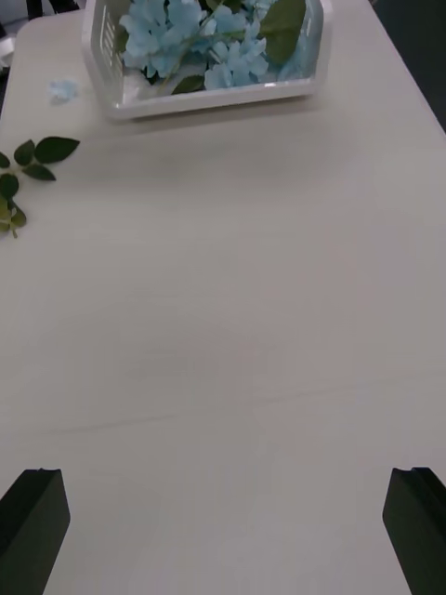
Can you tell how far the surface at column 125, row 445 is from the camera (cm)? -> Somewhere near 39.8 centimeters.
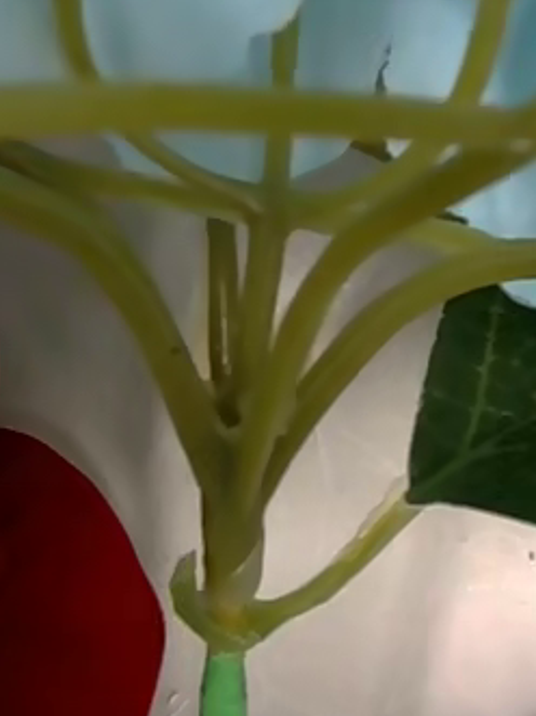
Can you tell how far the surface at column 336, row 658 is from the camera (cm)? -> Somewhere near 10.0 centimeters.
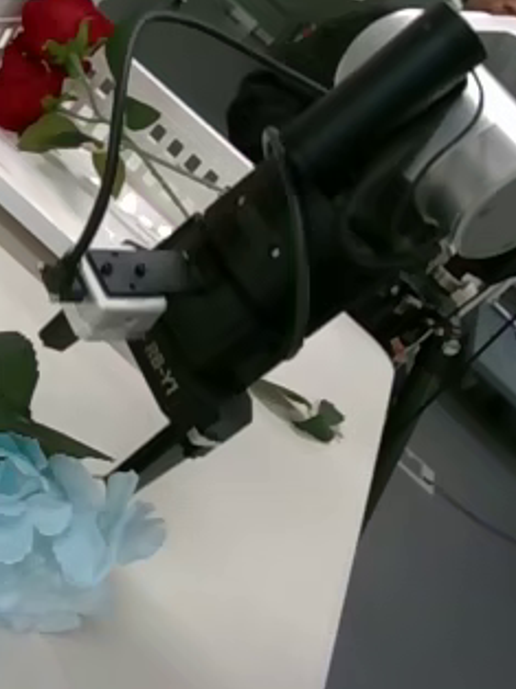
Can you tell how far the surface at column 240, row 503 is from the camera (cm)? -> Somewhere near 67.9 centimeters.
